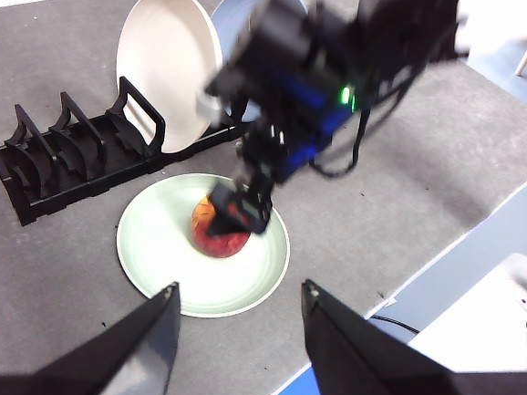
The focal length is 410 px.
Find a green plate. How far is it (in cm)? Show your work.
Position in the image: (220, 287)
Endpoints: (132, 201), (271, 293)
Span in pixels = √((271 − 132)² + (293 − 201)²) = 167 px
Actual span ≈ 19.9 cm
Depth = focal length × actual span / span in pixels = 410 × 19.9 / 167 = 48.9 cm
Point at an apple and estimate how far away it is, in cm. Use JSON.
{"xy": [220, 246], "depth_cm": 46.7}
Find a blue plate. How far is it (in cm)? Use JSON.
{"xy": [230, 16], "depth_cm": 63.0}
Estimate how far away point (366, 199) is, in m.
0.600
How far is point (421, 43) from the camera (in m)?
0.293
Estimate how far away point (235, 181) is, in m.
0.420
